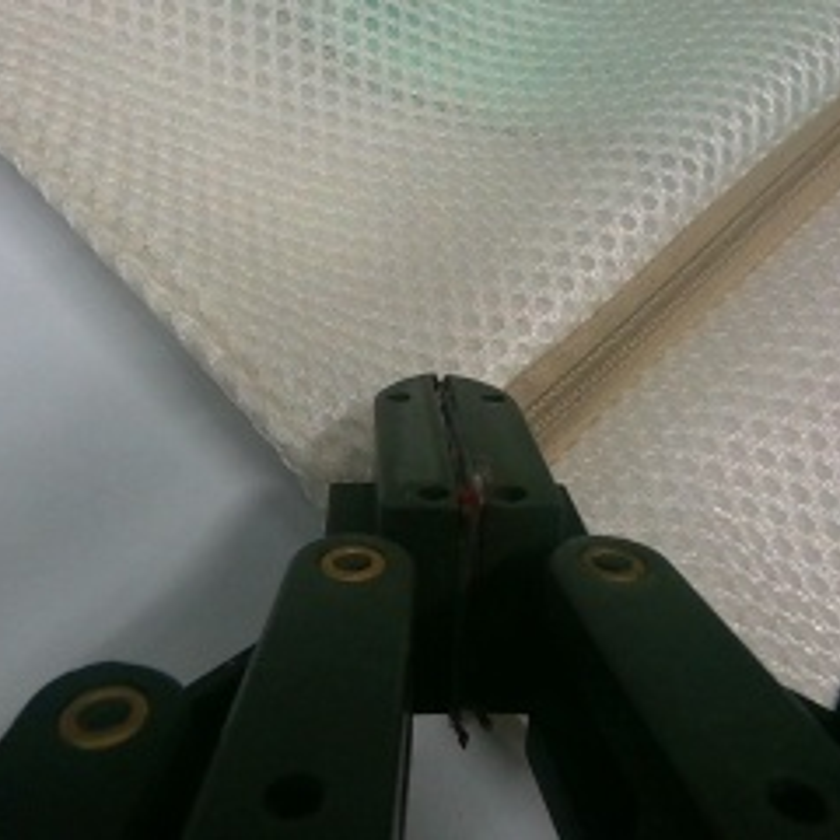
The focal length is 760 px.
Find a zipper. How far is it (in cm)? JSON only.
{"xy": [750, 218], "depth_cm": 13.1}
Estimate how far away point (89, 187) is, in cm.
12.4
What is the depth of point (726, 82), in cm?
14.5
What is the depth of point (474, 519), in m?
0.075
